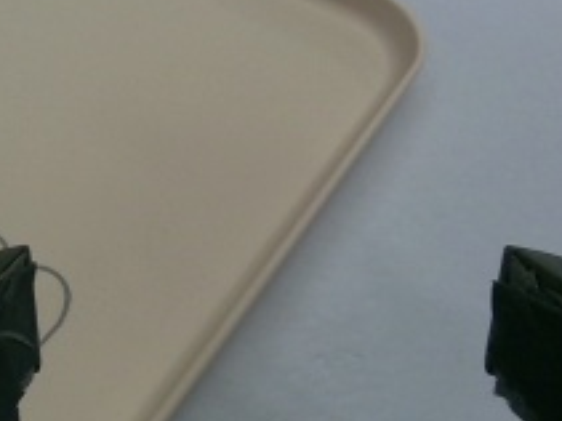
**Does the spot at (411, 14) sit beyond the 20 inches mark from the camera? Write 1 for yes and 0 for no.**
0

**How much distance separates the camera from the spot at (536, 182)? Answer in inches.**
8.1 inches.

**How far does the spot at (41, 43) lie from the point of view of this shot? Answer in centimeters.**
20.8 centimeters.

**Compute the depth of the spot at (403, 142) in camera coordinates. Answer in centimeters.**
20.8 centimeters.

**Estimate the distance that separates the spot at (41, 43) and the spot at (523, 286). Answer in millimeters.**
186 millimeters.

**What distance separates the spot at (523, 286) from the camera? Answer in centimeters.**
9.1 centimeters.

